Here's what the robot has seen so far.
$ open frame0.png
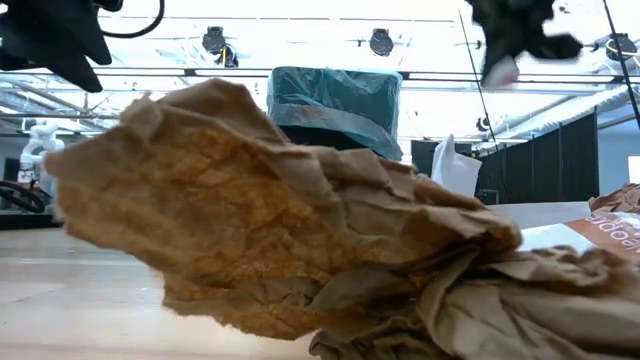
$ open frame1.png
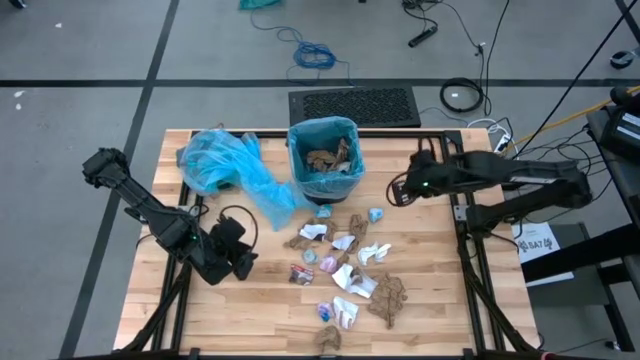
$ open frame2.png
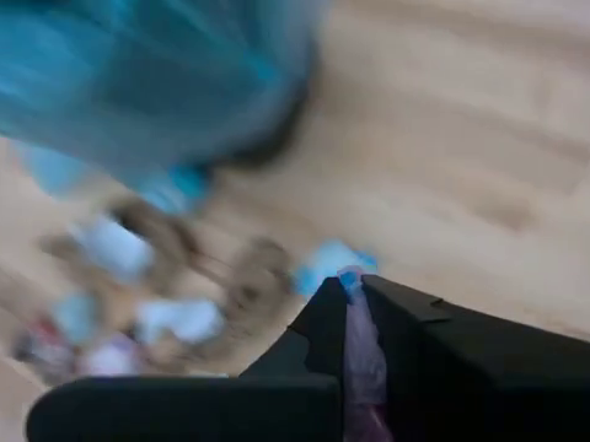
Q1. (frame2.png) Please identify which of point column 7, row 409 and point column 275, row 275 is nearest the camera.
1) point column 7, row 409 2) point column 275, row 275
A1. 2)

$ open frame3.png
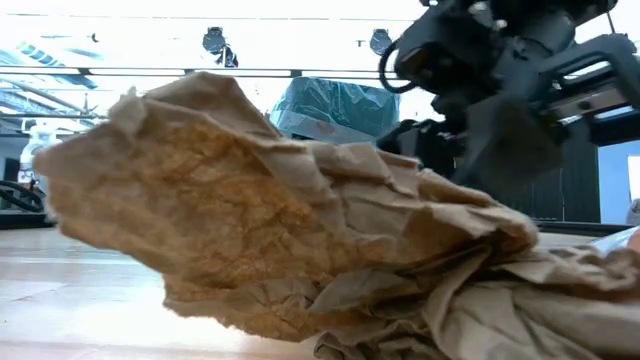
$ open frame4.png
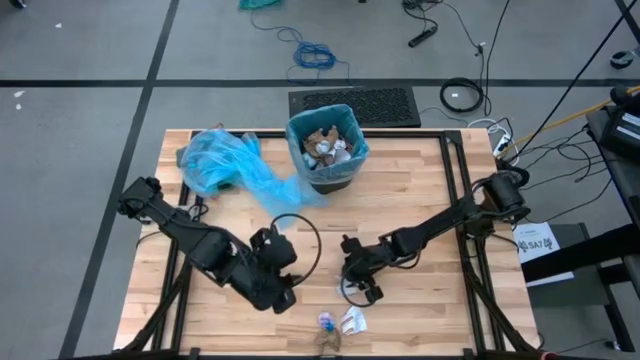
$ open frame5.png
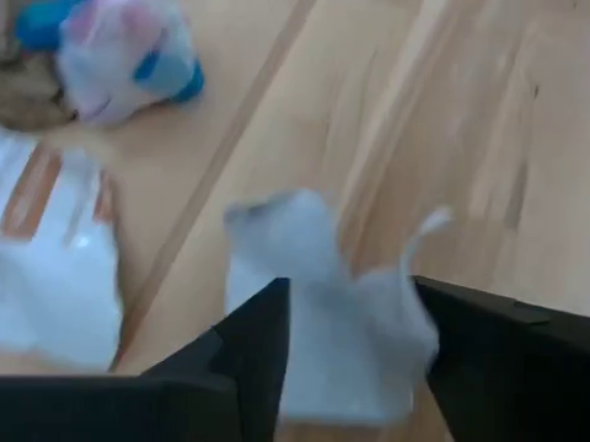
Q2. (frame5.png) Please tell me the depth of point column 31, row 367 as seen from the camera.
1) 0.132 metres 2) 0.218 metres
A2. 1)

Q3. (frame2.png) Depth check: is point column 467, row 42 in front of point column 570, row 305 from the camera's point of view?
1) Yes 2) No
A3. 2)

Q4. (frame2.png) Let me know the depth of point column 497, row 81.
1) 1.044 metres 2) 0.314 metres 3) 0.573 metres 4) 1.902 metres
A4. 2)

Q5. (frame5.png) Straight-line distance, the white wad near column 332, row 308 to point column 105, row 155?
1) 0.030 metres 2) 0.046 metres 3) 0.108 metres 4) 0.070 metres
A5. 3)

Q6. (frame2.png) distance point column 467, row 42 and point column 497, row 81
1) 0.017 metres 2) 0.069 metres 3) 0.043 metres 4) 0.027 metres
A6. 3)

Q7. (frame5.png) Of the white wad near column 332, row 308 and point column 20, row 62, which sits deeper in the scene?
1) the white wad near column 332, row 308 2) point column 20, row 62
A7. 2)

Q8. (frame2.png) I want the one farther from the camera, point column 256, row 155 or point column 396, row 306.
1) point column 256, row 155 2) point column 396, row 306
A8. 1)

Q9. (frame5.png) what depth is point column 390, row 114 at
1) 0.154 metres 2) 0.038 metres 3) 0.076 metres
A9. 1)

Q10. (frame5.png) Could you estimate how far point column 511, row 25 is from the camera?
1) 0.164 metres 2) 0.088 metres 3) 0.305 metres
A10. 1)

